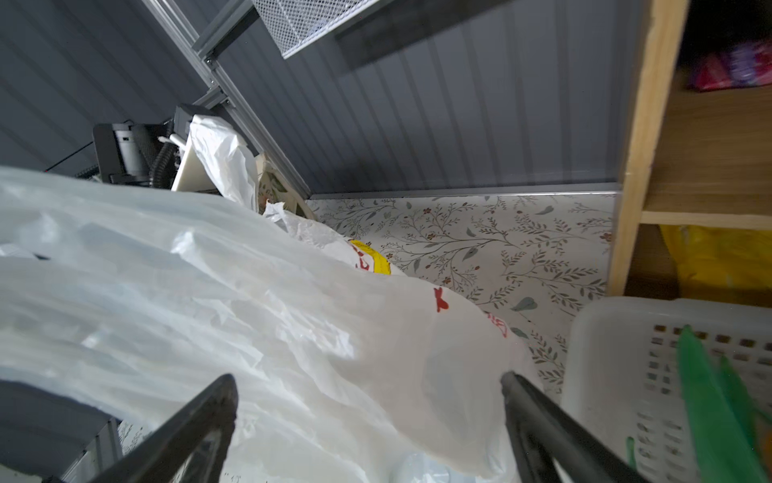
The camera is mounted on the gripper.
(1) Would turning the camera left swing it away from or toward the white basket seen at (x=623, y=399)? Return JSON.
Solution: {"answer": "away from"}
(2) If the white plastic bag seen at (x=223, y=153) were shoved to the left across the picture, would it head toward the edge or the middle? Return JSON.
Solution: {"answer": "the edge"}
